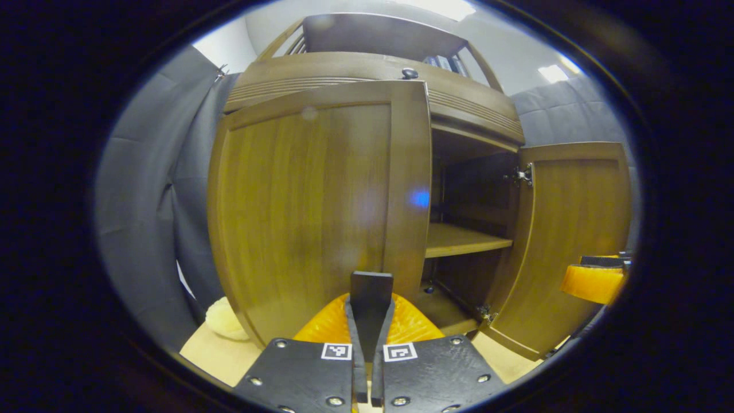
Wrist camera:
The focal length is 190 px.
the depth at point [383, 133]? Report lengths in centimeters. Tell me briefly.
Point [383, 133] has a depth from the camera of 13.9 cm.
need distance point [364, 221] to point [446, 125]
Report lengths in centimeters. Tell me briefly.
Point [364, 221] and point [446, 125] are 21.6 cm apart.
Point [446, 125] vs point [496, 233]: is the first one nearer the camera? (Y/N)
Y
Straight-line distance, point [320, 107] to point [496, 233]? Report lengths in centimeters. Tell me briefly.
The distance separating point [320, 107] and point [496, 233] is roughly 42.6 cm.
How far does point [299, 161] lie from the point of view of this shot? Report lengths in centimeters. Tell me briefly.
The camera's distance to point [299, 161] comes out to 15.5 cm.
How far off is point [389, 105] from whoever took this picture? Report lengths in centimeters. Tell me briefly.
Point [389, 105] lies at roughly 13.4 cm from the camera.
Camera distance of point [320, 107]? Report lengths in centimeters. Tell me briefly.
Point [320, 107] has a depth from the camera of 14.4 cm.
